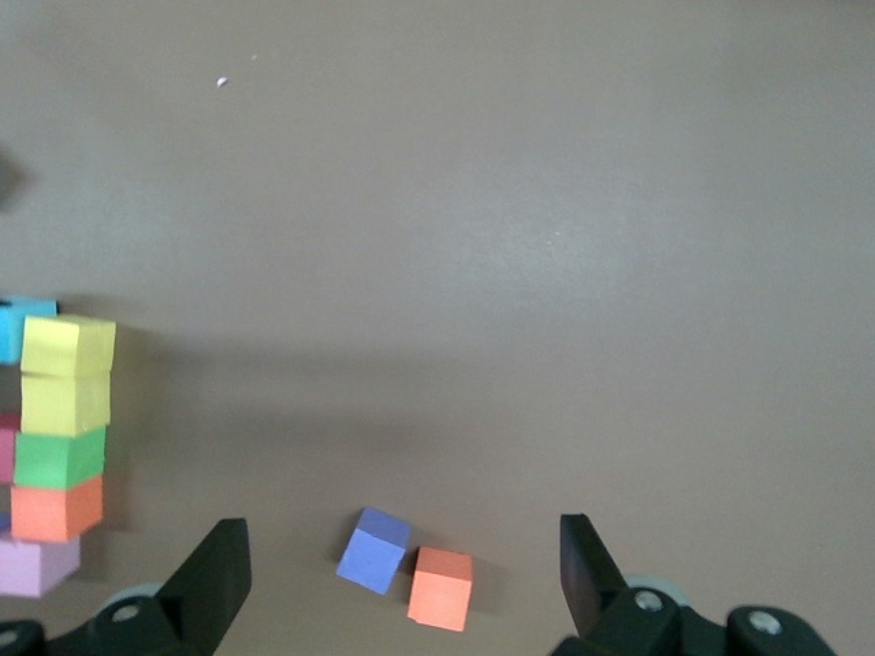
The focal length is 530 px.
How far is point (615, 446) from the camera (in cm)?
61.1
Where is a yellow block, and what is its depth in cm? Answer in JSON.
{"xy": [69, 345], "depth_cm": 55.4}
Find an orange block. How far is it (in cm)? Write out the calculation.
Location: (445, 573)
Opposite edges: (414, 583), (469, 594)
Size in pixels = sqrt((469 - 414)^2 + (594 - 583)^2) = 56 px
True size ≈ 6.1 cm
Distance = focal length * true size / size in pixels = 530 * 6.1 / 56 = 57.7 cm
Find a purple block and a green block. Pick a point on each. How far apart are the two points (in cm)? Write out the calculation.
Purple block: at (34, 567), depth ≈ 57.4 cm
Green block: at (59, 463), depth ≈ 56.8 cm
Gap across the image ≈ 11.9 cm
Depth gap = 57.4 - 56.8 = 0.6 cm
Total distance = sqrt(gap across the image^2 + depth gap^2) = sqrt(11.9^2 + 0.6^2) = 11.9 cm
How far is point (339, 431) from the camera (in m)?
0.619
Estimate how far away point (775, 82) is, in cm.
57.5
